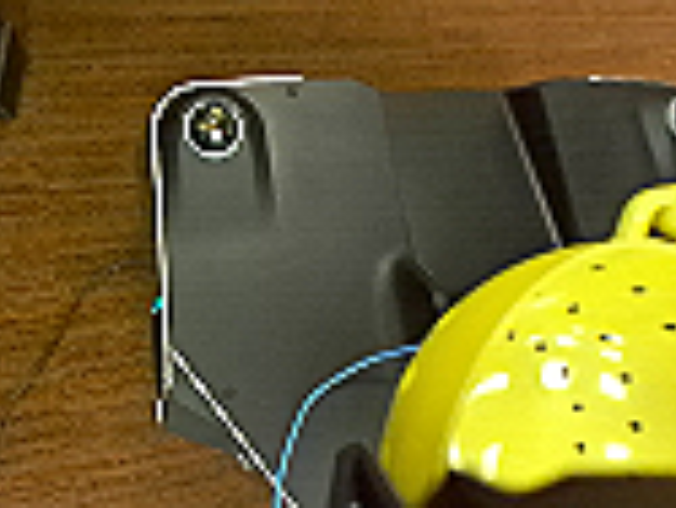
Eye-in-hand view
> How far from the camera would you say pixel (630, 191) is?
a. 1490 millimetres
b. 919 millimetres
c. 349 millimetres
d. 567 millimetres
d
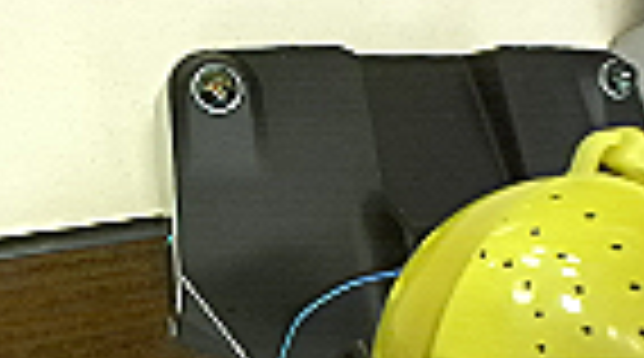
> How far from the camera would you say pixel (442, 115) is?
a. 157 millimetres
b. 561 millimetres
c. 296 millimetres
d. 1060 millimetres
b
